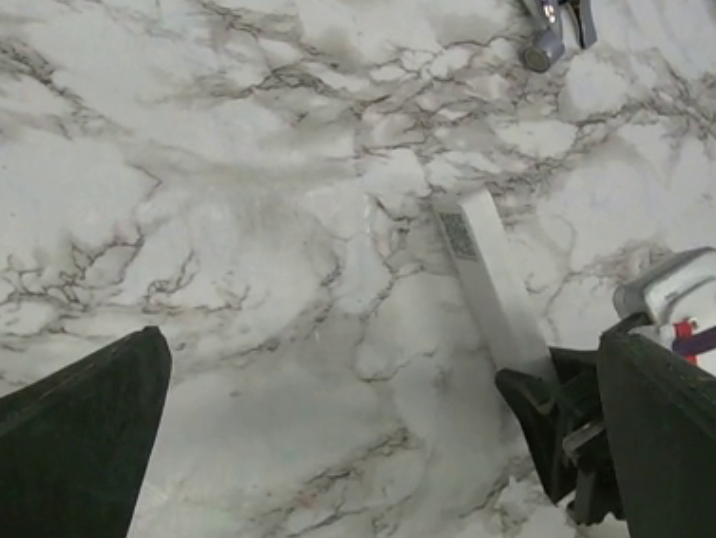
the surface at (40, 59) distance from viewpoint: 32.0 cm
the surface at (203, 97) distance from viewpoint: 35.7 cm
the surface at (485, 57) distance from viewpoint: 45.8 cm
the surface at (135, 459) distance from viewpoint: 14.0 cm
